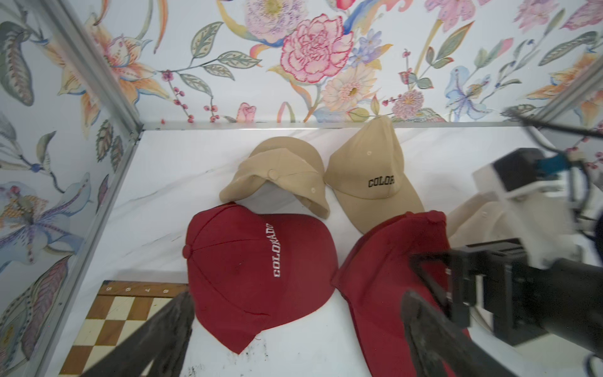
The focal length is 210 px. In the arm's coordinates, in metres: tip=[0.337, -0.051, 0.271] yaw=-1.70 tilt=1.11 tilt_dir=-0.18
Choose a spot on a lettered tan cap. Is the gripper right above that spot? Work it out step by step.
Lettered tan cap: at (372, 183)
Spot straight below the gripper: (282, 337)
Gap right in the image ≈ 0.161 m
Gap up in the image ≈ 0.228 m
Image right, in the arm's axes = (cos(yaw), sin(yaw)) = (cos(-1.70), sin(-1.70)) = (-0.129, -0.992)
Image up, in the arm's axes = (-sin(yaw), cos(yaw)) = (0.992, -0.129)
Move = gap right * image right + gap up * image up = 0.161 * (-0.129, -0.992) + 0.228 * (0.992, -0.129) = (0.205, -0.189) m
New position = tip + move = (0.337, -0.051) + (0.205, -0.189) = (0.542, -0.240) m
Distance to move = sqrt(0.205^2 + (-0.189)^2) = 0.279 m
Lined up (within 0.02 m)? 0.279 >= 0.02, so no
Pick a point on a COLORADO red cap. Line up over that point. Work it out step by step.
COLORADO red cap: at (248, 261)
Spot straight below the gripper: (282, 337)
Gap right in the image ≈ -0.048 m
Gap up in the image ≈ 0.070 m
Image right, in the arm's axes = (cos(yaw), sin(yaw)) = (cos(-1.70), sin(-1.70)) = (-0.129, -0.992)
Image up, in the arm's axes = (-sin(yaw), cos(yaw)) = (0.992, -0.129)
Move = gap right * image right + gap up * image up = -0.048 * (-0.129, -0.992) + 0.070 * (0.992, -0.129) = (0.076, 0.039) m
New position = tip + move = (0.337, -0.051) + (0.076, 0.039) = (0.413, -0.012) m
Distance to move = sqrt(0.076^2 + 0.039^2) = 0.085 m
Already lined up (within 0.02 m)? 0.085 >= 0.02, so no
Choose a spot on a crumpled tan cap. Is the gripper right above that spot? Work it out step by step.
Crumpled tan cap: at (280, 172)
Spot straight below the gripper: (282, 337)
Gap right in the image ≈ -0.015 m
Gap up in the image ≈ 0.190 m
Image right, in the arm's axes = (cos(yaw), sin(yaw)) = (cos(-1.70), sin(-1.70)) = (-0.129, -0.992)
Image up, in the arm's axes = (-sin(yaw), cos(yaw)) = (0.992, -0.129)
Move = gap right * image right + gap up * image up = -0.015 * (-0.129, -0.992) + 0.190 * (0.992, -0.129) = (0.190, -0.010) m
New position = tip + move = (0.337, -0.051) + (0.190, -0.010) = (0.527, -0.061) m
Distance to move = sqrt(0.190^2 + (-0.010)^2) = 0.190 m
Lined up (within 0.02 m)? 0.190 >= 0.02, so no
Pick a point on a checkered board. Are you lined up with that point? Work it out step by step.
Checkered board: at (111, 313)
Spot straight below the gripper: (282, 337)
Gap right in the image ≈ -0.223 m
Gap up in the image ≈ 0.022 m
Image right, in the arm's axes = (cos(yaw), sin(yaw)) = (cos(-1.70), sin(-1.70)) = (-0.129, -0.992)
Image up, in the arm's axes = (-sin(yaw), cos(yaw)) = (0.992, -0.129)
Move = gap right * image right + gap up * image up = -0.223 * (-0.129, -0.992) + 0.022 * (0.992, -0.129) = (0.051, 0.218) m
New position = tip + move = (0.337, -0.051) + (0.051, 0.218) = (0.388, 0.167) m
Distance to move = sqrt(0.051^2 + 0.218^2) = 0.224 m
Lined up (within 0.02 m)? 0.224 >= 0.02, so no
